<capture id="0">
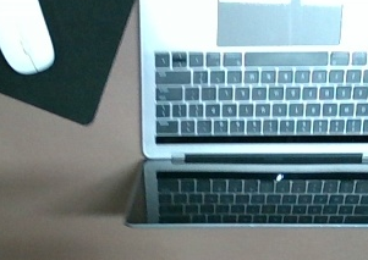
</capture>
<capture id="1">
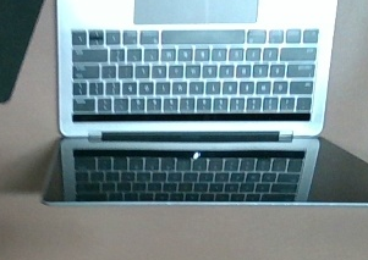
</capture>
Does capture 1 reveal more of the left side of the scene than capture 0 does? No.
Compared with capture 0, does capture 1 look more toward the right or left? Right.
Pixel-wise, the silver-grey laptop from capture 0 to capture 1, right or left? Left.
